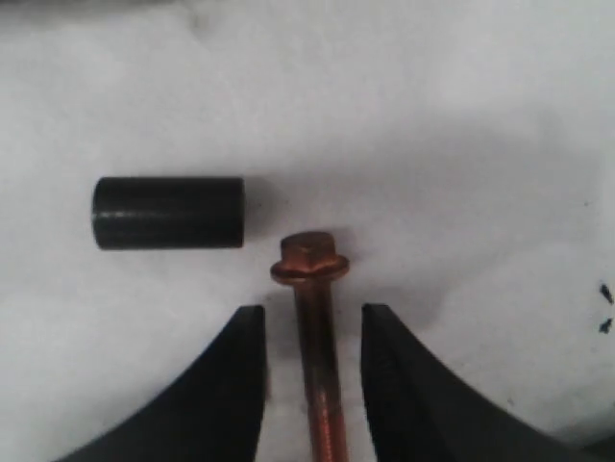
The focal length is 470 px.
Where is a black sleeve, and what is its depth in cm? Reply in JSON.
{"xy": [168, 213], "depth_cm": 12.3}
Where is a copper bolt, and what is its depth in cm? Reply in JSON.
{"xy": [312, 337], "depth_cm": 13.2}
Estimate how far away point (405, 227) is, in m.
0.146
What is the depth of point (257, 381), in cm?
10.2
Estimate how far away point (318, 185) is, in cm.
14.2
